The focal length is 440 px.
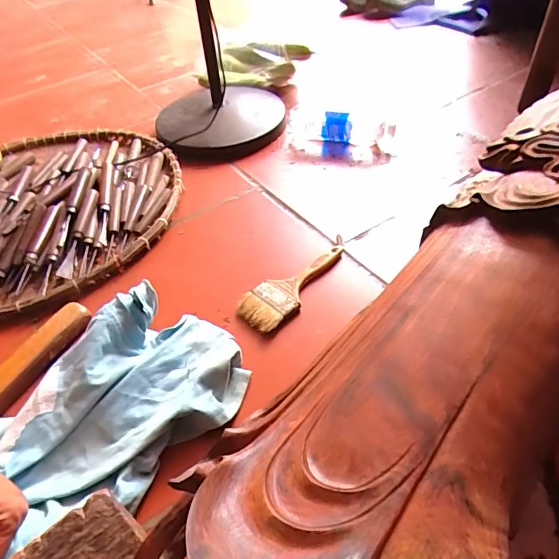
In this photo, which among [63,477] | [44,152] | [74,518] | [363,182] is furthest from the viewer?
[44,152]

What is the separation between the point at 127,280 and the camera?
2.139 ft

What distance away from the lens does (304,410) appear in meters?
0.28

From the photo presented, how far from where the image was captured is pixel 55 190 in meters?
0.82

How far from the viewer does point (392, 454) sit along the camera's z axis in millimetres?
235

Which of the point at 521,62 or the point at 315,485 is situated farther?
the point at 521,62

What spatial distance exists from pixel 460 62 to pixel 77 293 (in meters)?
1.17

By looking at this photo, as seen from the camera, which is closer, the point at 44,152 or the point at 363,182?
the point at 363,182

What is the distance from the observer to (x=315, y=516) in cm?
21.8

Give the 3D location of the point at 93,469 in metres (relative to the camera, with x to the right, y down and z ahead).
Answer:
(-0.180, 0.184, 0.426)

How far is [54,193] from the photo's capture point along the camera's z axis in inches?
32.31

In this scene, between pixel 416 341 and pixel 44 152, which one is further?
pixel 44 152

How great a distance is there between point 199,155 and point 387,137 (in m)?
0.38

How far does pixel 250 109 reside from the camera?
97.6 cm

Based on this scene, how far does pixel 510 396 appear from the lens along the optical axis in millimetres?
256

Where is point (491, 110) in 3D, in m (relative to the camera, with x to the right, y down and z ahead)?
(0.478, -0.379, 0.989)

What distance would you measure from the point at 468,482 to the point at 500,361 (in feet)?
0.25

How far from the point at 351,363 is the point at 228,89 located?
0.89 m

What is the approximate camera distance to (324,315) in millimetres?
582

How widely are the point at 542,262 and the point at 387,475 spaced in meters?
0.18

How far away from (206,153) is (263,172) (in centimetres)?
13.8

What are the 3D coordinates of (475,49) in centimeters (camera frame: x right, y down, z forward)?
(53.7, -63.1, 121.2)

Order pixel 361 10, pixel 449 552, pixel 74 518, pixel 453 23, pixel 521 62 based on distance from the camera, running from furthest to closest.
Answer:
pixel 361 10 → pixel 453 23 → pixel 521 62 → pixel 74 518 → pixel 449 552
